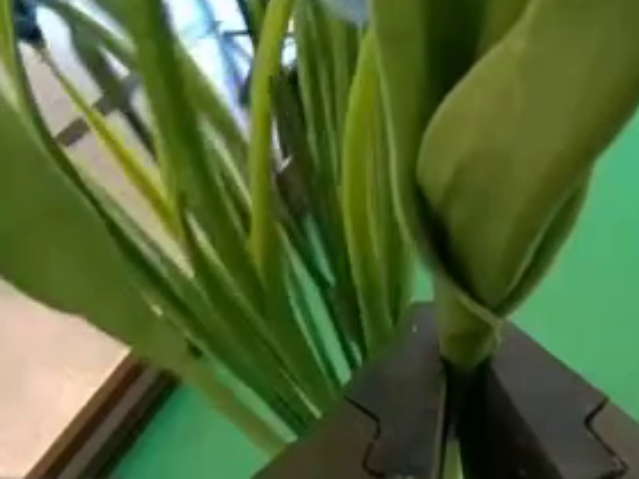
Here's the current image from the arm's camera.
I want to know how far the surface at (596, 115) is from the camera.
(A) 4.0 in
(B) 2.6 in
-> (B)
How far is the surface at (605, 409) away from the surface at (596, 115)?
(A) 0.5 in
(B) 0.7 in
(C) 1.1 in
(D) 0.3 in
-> (C)
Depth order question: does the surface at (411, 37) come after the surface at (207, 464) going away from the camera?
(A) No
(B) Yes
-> (A)
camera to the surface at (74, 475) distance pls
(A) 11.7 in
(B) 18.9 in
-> (A)
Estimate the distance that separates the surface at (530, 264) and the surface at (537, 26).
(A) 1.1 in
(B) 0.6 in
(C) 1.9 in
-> (A)
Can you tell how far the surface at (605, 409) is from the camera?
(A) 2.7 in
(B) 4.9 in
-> (A)
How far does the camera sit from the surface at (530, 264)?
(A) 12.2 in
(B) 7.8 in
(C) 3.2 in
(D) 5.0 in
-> (C)
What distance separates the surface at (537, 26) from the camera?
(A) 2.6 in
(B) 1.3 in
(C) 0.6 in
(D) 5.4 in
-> (A)
